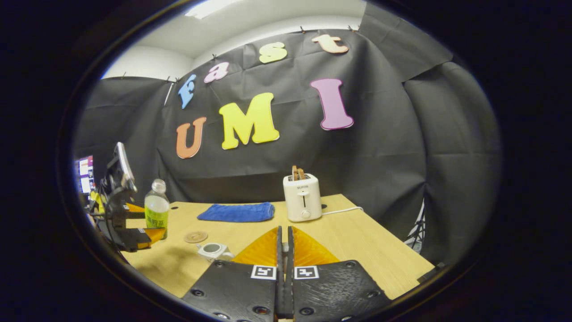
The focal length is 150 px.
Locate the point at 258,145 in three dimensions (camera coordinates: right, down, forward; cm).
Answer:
(-15.9, -11.8, 73.9)

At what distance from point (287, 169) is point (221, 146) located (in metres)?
0.425

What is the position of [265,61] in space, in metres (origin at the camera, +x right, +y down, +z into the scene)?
(-0.153, -0.797, 0.724)

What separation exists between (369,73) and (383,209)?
829mm

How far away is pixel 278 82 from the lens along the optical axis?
27.78 inches

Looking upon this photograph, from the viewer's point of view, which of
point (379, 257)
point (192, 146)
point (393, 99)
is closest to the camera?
point (379, 257)

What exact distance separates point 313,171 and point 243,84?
760 millimetres

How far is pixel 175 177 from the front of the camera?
85.0cm

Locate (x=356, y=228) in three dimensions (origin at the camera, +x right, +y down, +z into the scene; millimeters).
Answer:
(206, 217, 354)

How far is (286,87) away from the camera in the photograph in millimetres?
689

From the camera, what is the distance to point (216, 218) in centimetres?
52.5

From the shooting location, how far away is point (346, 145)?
63.5 cm

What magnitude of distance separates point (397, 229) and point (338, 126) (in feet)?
2.293

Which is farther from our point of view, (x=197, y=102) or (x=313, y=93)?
(x=197, y=102)

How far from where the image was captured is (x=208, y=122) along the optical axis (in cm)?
80.8

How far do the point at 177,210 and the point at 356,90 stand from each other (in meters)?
1.261

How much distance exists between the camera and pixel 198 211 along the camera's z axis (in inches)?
24.84

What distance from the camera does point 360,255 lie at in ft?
0.744

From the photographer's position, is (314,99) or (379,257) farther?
(314,99)

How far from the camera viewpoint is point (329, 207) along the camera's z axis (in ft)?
1.871

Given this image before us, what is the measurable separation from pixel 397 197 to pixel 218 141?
1.042 metres

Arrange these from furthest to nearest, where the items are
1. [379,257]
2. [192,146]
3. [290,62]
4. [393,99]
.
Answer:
[192,146]
[290,62]
[393,99]
[379,257]

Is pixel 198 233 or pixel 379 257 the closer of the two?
pixel 379 257
